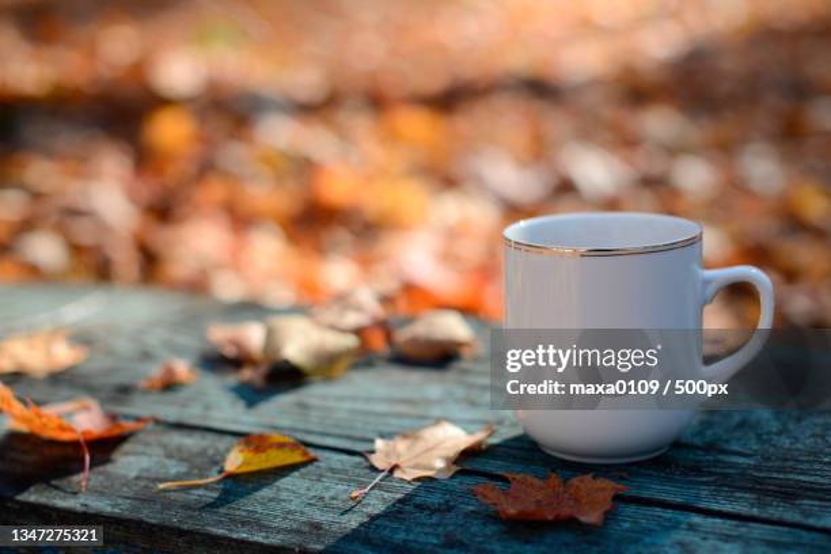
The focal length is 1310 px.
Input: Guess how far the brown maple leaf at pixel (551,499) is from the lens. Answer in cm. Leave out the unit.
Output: 51.3
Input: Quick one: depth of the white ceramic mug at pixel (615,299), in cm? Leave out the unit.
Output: 52.7
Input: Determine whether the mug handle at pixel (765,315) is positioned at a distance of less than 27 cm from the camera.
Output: No
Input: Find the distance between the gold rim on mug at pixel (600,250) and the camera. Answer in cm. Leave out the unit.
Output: 52.1
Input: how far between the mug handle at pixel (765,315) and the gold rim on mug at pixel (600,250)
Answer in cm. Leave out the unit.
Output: 8.5
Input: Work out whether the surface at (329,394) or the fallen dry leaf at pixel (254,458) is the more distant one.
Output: surface at (329,394)
